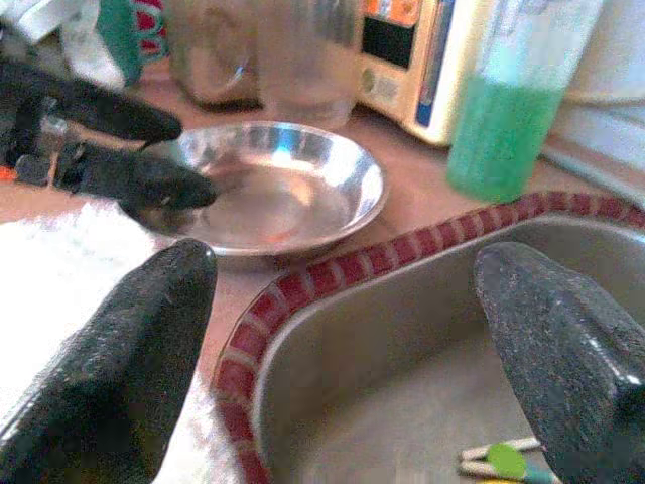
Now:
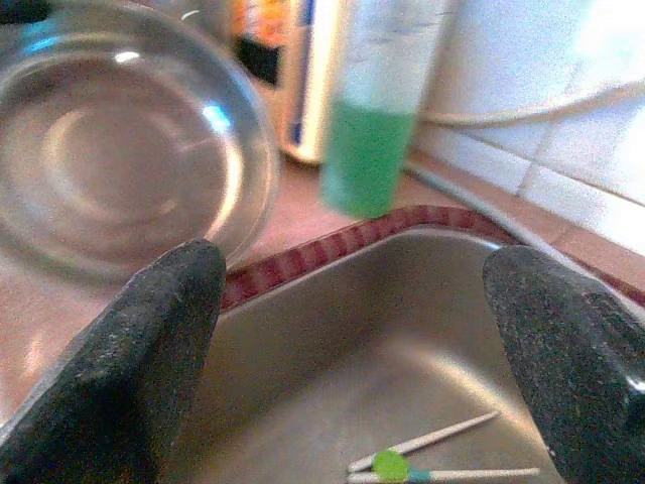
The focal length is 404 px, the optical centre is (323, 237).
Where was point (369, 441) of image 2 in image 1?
[482, 431]
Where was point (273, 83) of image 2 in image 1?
[404, 63]
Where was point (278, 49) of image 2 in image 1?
[414, 27]
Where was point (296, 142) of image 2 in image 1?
[424, 123]
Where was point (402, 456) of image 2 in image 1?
[519, 452]
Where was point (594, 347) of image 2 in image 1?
on the gripper
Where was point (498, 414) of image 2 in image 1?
hidden
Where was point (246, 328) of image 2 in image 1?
[371, 302]
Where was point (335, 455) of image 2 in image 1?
[444, 438]
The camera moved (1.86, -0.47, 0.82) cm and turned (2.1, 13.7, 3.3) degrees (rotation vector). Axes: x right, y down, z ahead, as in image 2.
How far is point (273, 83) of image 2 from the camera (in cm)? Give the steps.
Same point in image 1: (404, 63)
Lens distortion: small
Corrected for the turn = (404, 63) rotated by (-2.1, -13.7, -3.3) degrees = (297, 81)
Parallax in x = 297 − 273 = 24 px
Pixels from centre = 297 − 323 = -26 px
Depth = (focal length × move right − pixels from centre × move ahead) ÷ parallax = (404 × 1.86 − (-26) × 0.82) ÷ 24 = (751.44 − (-21.32)) ÷ 24 = 772.76 ÷ 24 = 32.2 cm
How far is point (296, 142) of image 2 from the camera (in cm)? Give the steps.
Same point in image 1: (424, 123)
Lens distortion: small
Corrected for the turn = (424, 123) rotated by (-2.1, -13.7, -3.3) degrees = (319, 139)
Parallax in x = 319 − 296 = 23 px
Pixels from centre = 319 − 323 = -4 px
Depth = (focal length × move right − pixels from centre × move ahead) ÷ parallax = (404 × 1.86 − (-4) × 0.82) ÷ 23 = (751.44 − (-3.28)) ÷ 23 = 754.72 ÷ 23 = 32.8 cm
